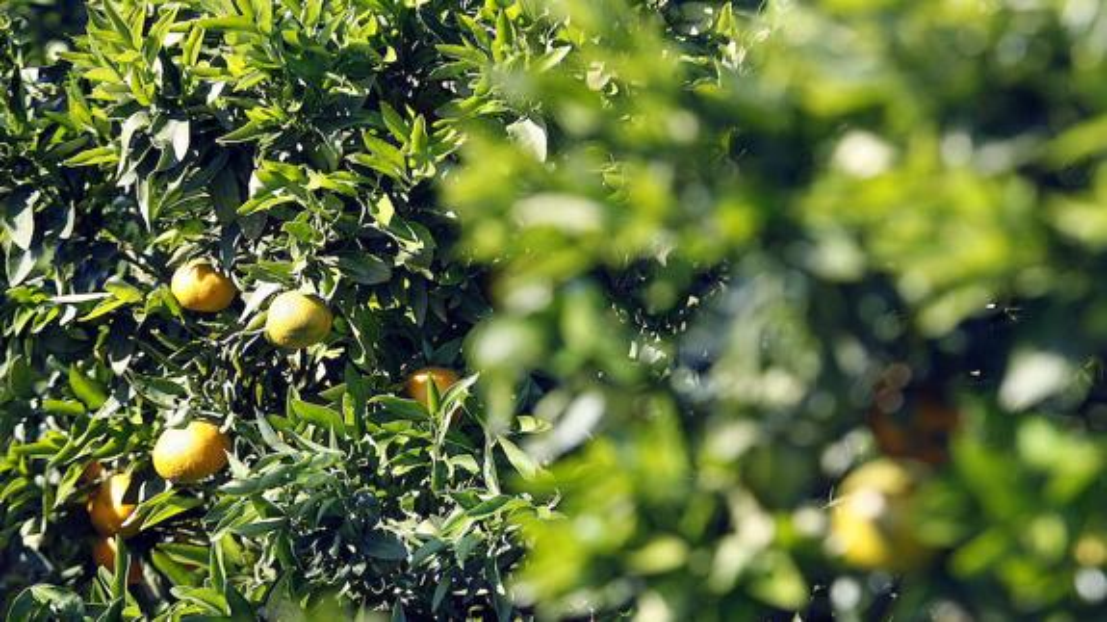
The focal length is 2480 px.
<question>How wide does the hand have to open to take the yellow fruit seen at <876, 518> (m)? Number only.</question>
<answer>0.06</answer>
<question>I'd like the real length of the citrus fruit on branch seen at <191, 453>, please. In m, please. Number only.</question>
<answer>0.07</answer>
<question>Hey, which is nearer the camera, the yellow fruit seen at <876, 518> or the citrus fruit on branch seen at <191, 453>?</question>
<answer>yellow fruit</answer>
